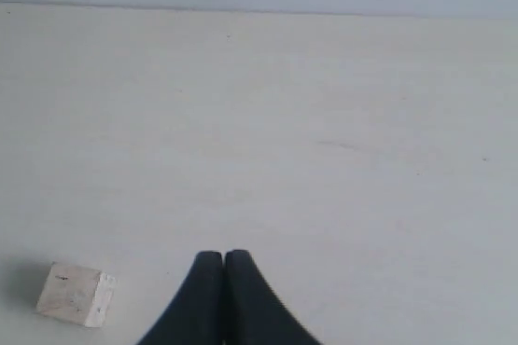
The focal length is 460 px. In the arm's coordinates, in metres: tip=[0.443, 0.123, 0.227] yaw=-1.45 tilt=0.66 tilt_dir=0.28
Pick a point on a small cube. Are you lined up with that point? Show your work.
Small cube: at (77, 292)
Going straight down, the gripper lands at: (249, 296)
Offset right in the picture ~ -0.125 m
Offset up in the picture ~ 0.001 m
Picture right, in the arm's axes = (cos(yaw), sin(yaw)) = (cos(-1.45), sin(-1.45)) = (0.121, -0.993)
Picture up, in the arm's axes = (-sin(yaw), cos(yaw)) = (0.993, 0.121)
Move = offset right * picture right + offset up * picture up = -0.125 * (0.121, -0.993) + 0.001 * (0.993, 0.121) = (-0.014, 0.124) m
Target = tip + move = (0.443, 0.123) + (-0.014, 0.124) = (0.429, 0.247) m
Length of the move = sqrt((-0.014)**2 + 0.124**2) = 0.125 m
Lined up (within 0.02 m)? 0.125 >= 0.02, so no
